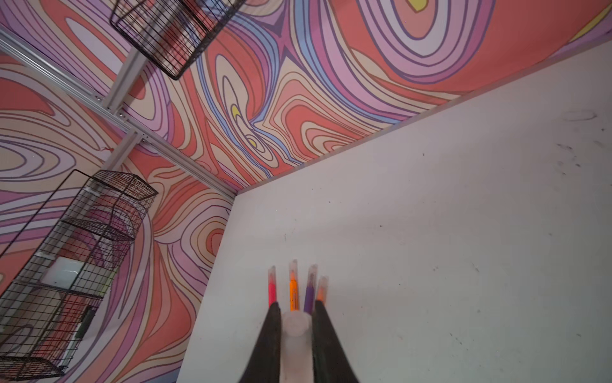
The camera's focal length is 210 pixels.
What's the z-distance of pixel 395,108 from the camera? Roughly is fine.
20 in
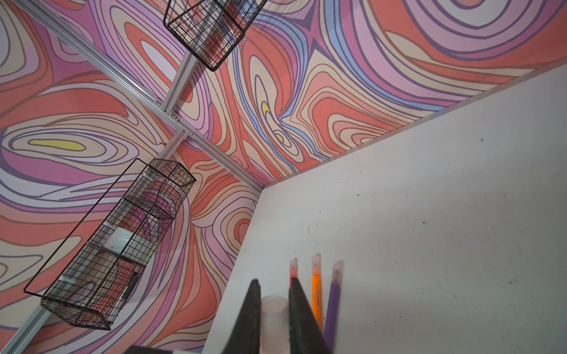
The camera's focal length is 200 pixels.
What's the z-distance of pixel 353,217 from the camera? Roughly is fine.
17 in
